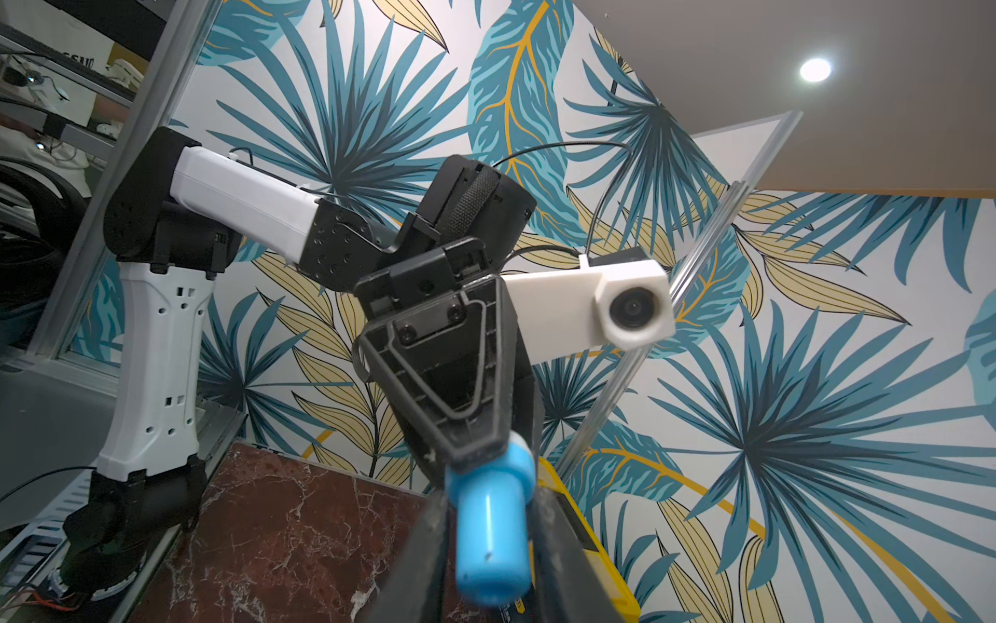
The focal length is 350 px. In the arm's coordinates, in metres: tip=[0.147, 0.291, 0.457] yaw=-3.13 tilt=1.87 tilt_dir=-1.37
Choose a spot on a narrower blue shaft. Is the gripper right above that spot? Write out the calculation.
Narrower blue shaft: at (487, 528)
Where the gripper would land: (492, 505)
Error right in the picture ≈ -0.003 m
Error up in the picture ≈ -0.014 m
Picture right, in the arm's axes = (cos(yaw), sin(yaw)) = (cos(-3.13), sin(-3.13)) = (-1.000, -0.012)
Picture up, in the arm's axes = (-sin(yaw), cos(yaw)) = (0.012, -1.000)
Move = error right * picture right + error up * picture up = -0.003 * (-1.000, -0.012) + (-0.014) * (0.012, -1.000) = (0.003, 0.014) m
New position = tip + move = (0.147, 0.291) + (0.003, 0.014) = (0.150, 0.305) m
Length of the move = sqrt(0.003^2 + 0.014^2) = 0.014 m
Lined up (within 0.02 m)? 0.014 < 0.02, so yes
